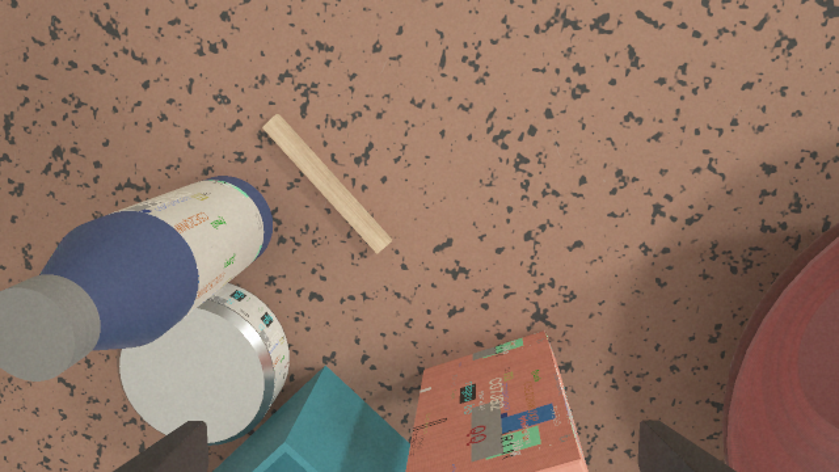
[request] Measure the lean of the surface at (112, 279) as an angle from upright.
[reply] 22 degrees
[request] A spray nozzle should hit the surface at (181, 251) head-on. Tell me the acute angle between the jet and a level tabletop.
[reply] 0 degrees
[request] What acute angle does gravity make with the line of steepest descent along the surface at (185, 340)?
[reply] 90 degrees
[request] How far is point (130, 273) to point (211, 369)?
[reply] 12 centimetres
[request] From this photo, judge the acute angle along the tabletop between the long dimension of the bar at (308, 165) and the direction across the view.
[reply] 48 degrees
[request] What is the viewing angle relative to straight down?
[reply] 15 degrees
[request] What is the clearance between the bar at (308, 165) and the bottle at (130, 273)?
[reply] 3 centimetres
